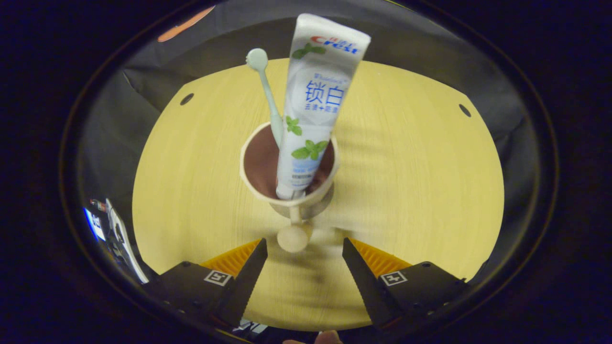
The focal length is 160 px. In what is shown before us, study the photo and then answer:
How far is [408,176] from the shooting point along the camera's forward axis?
216 mm

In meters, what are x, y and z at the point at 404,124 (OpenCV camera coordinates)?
(0.195, -0.137, 0.235)

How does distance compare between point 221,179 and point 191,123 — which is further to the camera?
point 191,123

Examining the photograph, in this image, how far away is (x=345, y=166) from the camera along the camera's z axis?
0.229 m

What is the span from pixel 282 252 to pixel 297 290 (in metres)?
0.080

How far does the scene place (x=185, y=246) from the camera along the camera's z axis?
221 millimetres

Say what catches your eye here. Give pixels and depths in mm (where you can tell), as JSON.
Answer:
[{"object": "pale green toothbrush", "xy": [265, 81]}, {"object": "round knob", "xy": [295, 237]}, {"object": "beige cup", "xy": [260, 167]}, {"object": "white toothpaste tube", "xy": [316, 101]}, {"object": "wooden table", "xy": [191, 181], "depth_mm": 247}]

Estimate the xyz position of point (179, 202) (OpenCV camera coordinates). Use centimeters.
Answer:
(-24.7, 3.6, 24.0)

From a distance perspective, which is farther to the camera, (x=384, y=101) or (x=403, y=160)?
(x=384, y=101)

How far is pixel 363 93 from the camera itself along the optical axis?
25.8cm

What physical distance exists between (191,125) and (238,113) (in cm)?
13.7

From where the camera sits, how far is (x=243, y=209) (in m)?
0.229

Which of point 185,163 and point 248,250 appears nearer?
point 248,250

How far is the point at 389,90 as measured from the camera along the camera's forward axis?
25.6 cm

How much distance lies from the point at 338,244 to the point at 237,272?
0.511 feet

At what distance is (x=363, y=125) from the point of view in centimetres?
24.2

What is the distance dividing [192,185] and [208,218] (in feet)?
0.270

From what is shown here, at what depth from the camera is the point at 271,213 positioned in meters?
0.224
